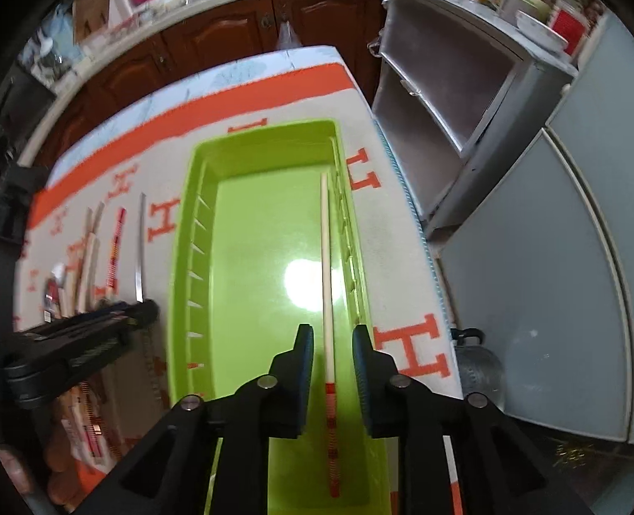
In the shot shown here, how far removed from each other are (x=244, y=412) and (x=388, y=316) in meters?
0.104

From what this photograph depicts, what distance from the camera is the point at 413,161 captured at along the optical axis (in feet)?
2.420

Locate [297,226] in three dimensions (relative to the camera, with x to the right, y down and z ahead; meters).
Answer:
(-0.013, -0.021, 0.175)

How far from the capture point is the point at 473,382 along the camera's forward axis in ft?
1.606

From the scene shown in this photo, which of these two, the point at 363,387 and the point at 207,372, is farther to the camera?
the point at 207,372

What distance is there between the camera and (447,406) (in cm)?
6.5

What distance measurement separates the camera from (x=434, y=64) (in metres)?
0.438

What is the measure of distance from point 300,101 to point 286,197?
12.2cm

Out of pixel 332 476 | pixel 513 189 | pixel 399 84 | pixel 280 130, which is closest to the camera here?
pixel 332 476

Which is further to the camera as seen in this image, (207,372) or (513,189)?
(513,189)

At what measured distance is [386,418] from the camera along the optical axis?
2.53 inches

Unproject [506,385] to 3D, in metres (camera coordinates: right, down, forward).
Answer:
(0.479, 0.321, 0.452)

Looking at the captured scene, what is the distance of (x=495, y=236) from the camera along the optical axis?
464 millimetres

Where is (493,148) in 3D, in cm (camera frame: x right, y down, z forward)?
(35.7, -23.3, 39.7)

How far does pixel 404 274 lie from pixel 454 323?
74.7cm

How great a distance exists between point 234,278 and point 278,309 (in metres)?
0.037

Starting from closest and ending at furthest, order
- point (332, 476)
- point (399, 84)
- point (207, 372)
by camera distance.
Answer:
1. point (332, 476)
2. point (207, 372)
3. point (399, 84)

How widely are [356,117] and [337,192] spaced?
0.322 ft

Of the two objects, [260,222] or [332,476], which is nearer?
[332,476]

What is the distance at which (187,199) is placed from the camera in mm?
161

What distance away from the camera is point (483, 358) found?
49.6 cm

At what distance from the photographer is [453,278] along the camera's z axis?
2.299 feet

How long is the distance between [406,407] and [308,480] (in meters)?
0.109
